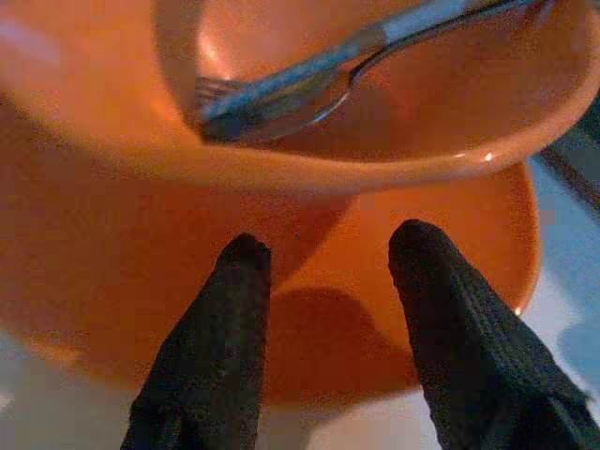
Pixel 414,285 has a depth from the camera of 8.4 centimeters.
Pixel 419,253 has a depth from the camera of 8.4 centimeters.
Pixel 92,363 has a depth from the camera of 8.6 centimeters.
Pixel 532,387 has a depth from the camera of 5.6 centimeters.
